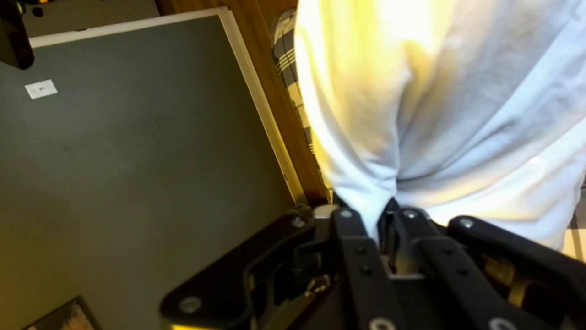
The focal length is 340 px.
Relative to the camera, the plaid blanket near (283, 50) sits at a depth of 1.137 meters.
